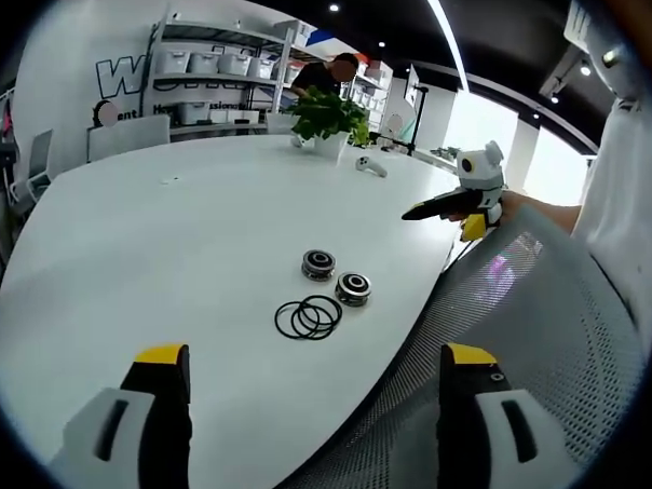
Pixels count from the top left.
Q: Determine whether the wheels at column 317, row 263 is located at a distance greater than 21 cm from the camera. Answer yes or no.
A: Yes
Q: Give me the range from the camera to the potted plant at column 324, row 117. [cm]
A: Seen from the camera, the potted plant at column 324, row 117 lies at a depth of 80.5 cm.
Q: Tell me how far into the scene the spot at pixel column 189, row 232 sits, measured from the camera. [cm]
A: In this image, the depth of the spot at pixel column 189, row 232 is roughly 30.5 cm.
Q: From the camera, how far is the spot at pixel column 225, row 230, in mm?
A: From the lens, the spot at pixel column 225, row 230 is about 329 mm away.
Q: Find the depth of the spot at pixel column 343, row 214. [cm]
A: The z-distance from the camera to the spot at pixel column 343, row 214 is 46.0 cm.
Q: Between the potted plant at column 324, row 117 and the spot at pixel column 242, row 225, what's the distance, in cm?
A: The direct distance between the potted plant at column 324, row 117 and the spot at pixel column 242, row 225 works out to 66.8 cm.
